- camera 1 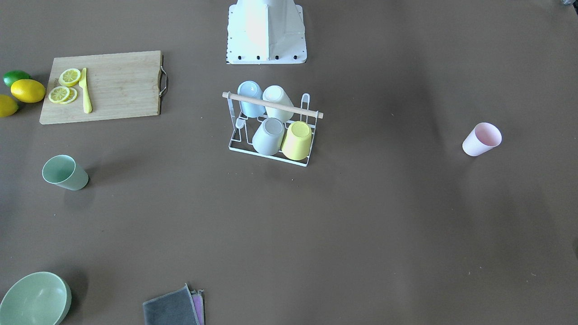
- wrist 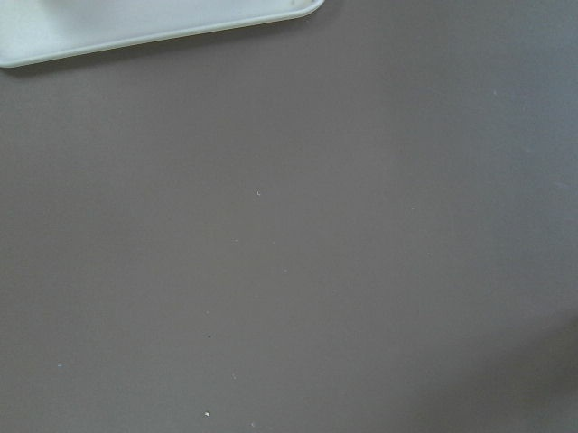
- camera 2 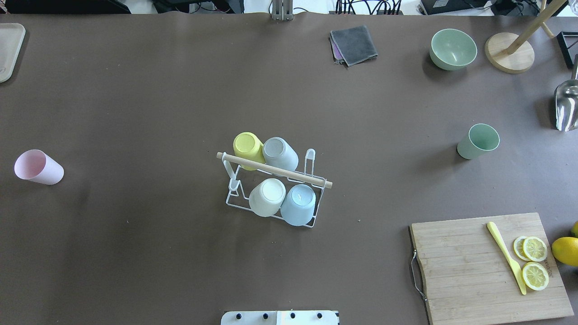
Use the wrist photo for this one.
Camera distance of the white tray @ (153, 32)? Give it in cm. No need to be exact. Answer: about 35cm
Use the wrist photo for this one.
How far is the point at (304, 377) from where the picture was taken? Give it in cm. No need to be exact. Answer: about 33cm
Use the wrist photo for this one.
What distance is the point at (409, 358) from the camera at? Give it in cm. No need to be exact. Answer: about 33cm
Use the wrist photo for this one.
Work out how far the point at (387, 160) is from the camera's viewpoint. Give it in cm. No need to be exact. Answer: about 34cm
